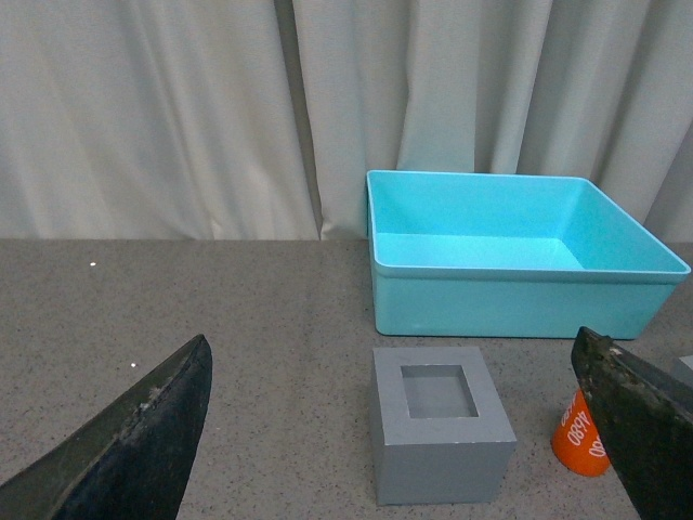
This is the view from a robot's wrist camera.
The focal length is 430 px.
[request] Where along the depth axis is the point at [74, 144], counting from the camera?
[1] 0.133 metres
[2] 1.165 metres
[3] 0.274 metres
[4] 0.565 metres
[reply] [4]
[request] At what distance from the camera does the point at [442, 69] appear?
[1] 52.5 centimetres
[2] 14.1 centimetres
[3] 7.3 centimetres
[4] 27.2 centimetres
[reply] [1]
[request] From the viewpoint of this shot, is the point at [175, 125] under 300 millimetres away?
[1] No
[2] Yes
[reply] [1]
